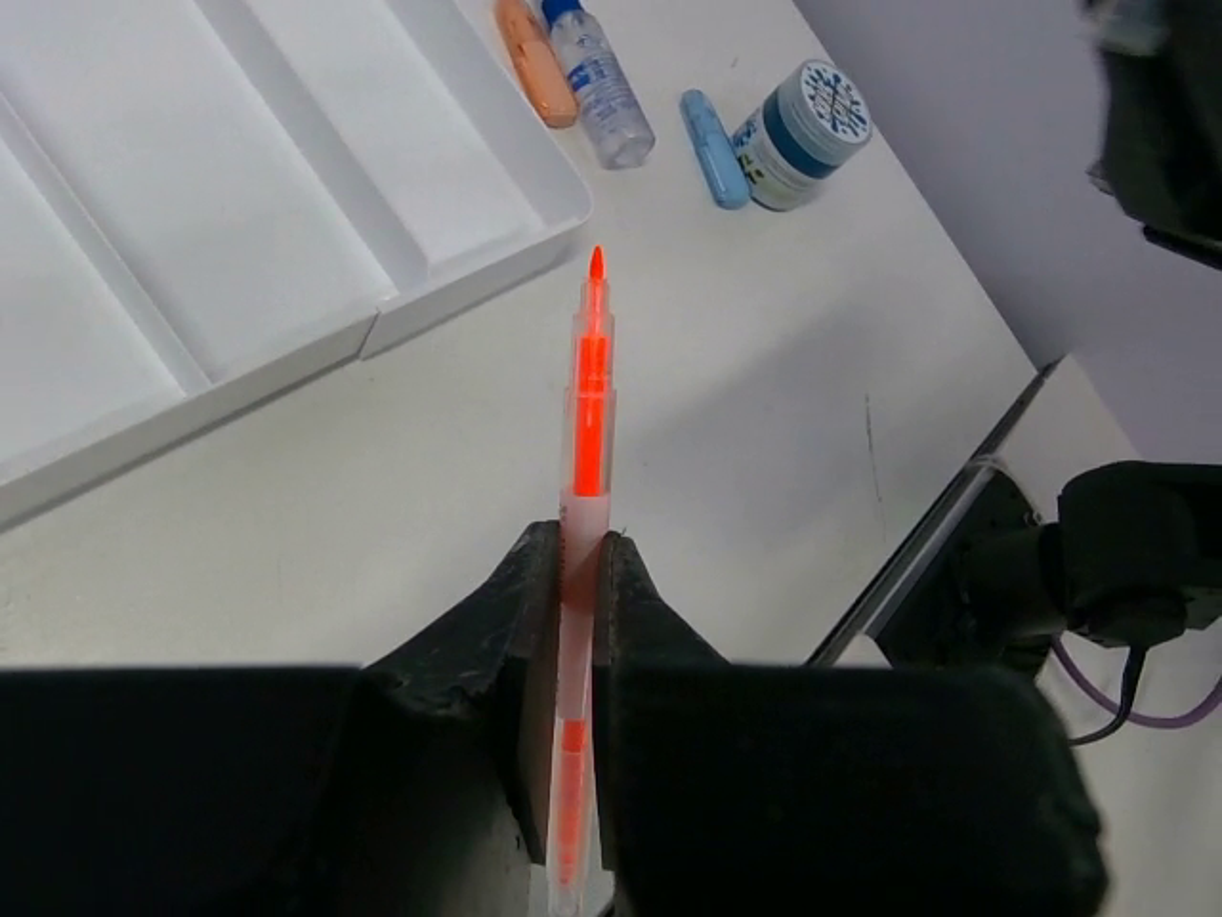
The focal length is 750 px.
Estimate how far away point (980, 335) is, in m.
0.595
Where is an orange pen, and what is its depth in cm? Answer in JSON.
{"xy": [531, 56], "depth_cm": 42.2}
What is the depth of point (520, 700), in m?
0.072
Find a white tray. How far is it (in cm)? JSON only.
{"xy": [256, 190], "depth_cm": 32.0}
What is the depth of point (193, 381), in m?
0.276
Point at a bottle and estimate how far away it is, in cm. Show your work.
Pixel: (613, 119)
Edges: (574, 91), (619, 69)
Apparent size = sqrt((619 - 574)^2 + (91 - 69)^2) = 50 px
Physical size ≈ 2.9 cm
Depth = focal length * physical size / apparent size = 750 * 2.9 / 50 = 43.5 cm
